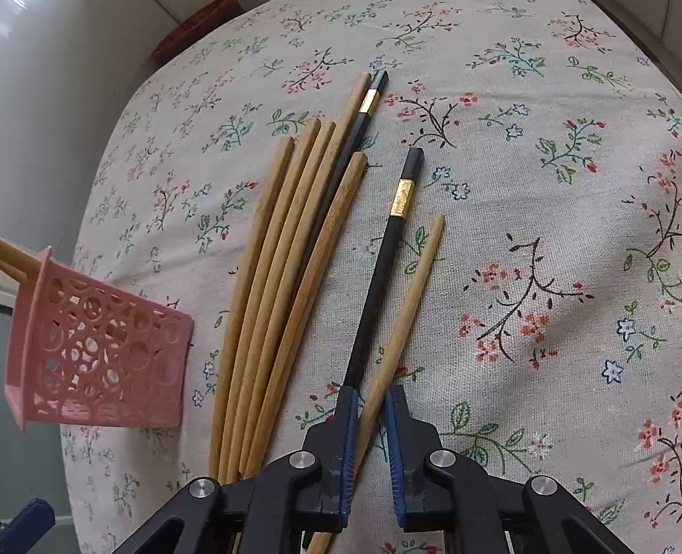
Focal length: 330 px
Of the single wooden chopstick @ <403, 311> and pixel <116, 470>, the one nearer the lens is the single wooden chopstick @ <403, 311>.
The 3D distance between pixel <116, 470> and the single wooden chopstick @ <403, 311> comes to 24.5 centimetres.
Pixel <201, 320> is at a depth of 17.7 centimetres.
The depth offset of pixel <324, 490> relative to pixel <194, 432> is -8.9 centimetres.
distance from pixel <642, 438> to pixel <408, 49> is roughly 25.4 centimetres
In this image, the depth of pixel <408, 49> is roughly 18.4 centimetres.
